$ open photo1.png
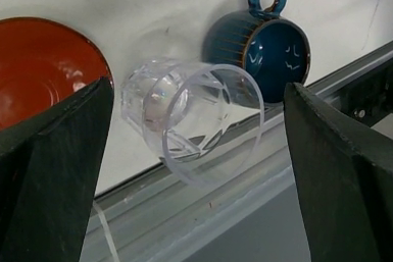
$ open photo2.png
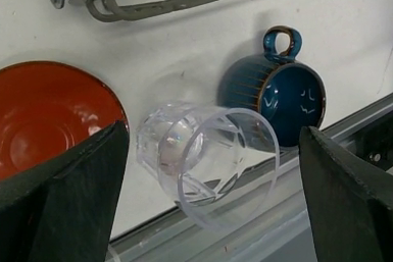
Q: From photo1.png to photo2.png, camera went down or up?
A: up
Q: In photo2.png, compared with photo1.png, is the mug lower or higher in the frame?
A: lower
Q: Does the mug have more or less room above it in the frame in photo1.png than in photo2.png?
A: less
